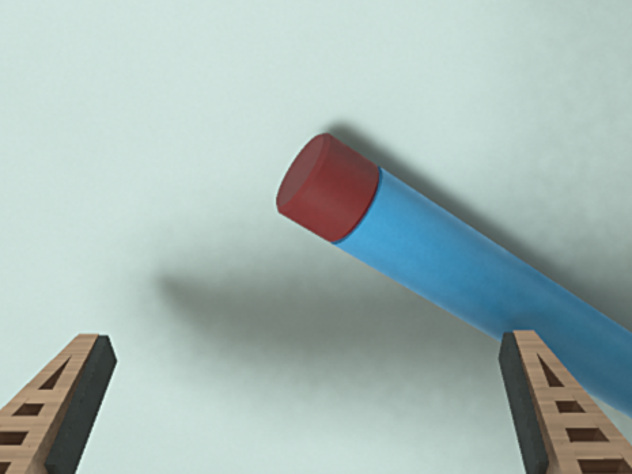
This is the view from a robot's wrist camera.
Less than 500 mm between the lens and point 184,427?
[A] No [B] Yes

B

Less than 270 mm between the lens and the marker at 477,279?
[A] Yes [B] No

A

Less than 84 mm between the lens and point 538,227?
[A] Yes [B] No

B

